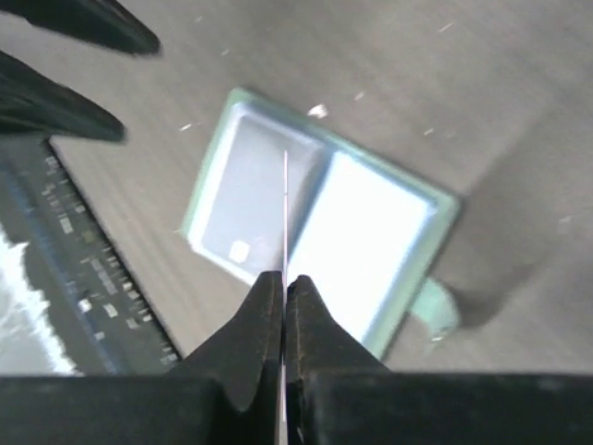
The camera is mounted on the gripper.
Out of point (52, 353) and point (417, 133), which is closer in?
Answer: point (417, 133)
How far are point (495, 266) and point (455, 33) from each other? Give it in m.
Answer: 0.114 m
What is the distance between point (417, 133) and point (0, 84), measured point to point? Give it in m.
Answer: 0.187 m
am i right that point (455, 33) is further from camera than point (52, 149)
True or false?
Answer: false
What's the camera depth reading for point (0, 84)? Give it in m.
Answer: 0.183 m
